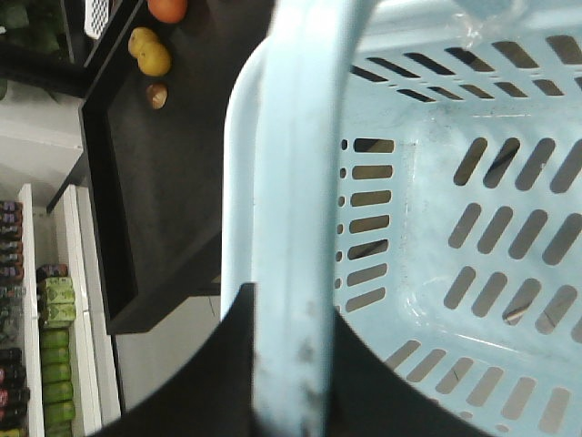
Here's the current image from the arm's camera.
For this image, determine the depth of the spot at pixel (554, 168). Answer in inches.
about 10.1 in

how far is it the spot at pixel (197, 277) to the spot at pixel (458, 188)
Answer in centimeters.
about 71.6 cm

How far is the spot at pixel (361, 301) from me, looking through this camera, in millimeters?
about 304 mm

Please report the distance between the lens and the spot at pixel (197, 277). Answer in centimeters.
about 92.5 cm

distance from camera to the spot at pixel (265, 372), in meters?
about 0.077 m

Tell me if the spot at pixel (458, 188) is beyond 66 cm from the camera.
no

